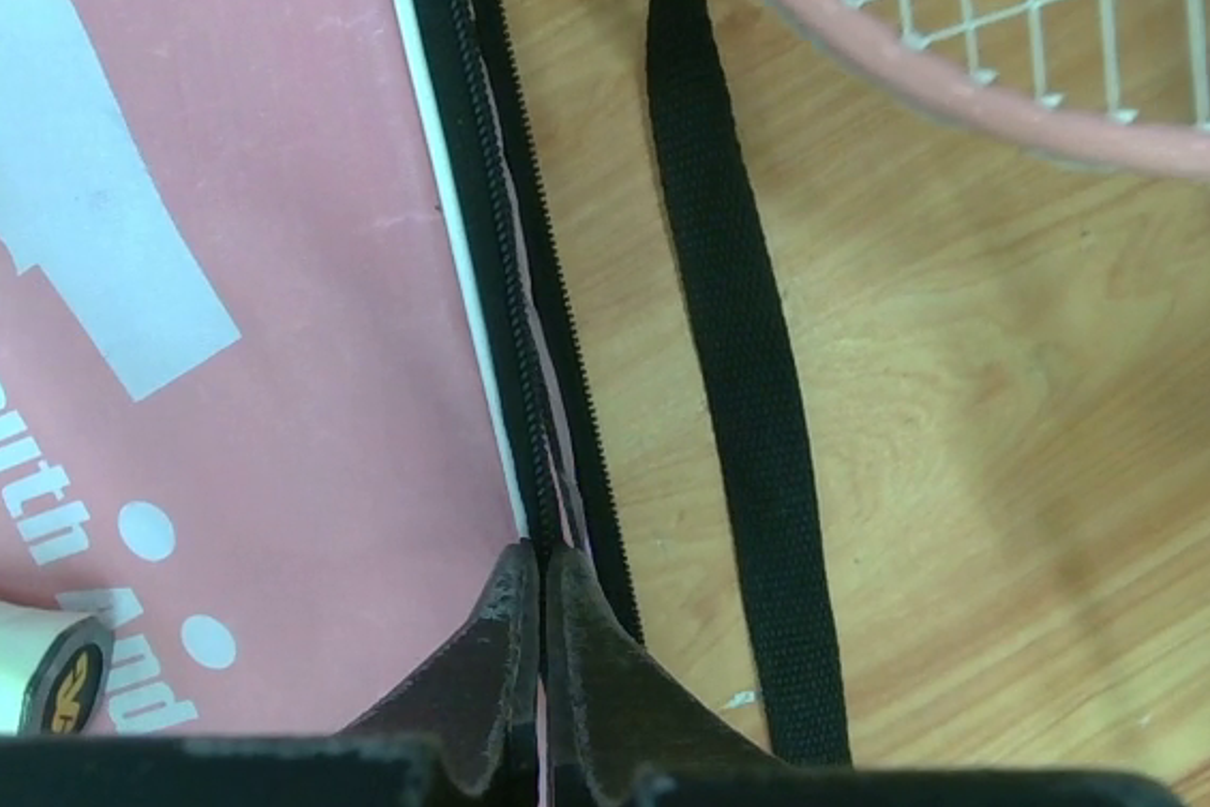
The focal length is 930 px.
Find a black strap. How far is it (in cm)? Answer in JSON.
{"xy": [716, 232], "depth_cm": 18.3}
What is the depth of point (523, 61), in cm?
17.9
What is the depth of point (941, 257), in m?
0.19
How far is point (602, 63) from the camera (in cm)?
18.0
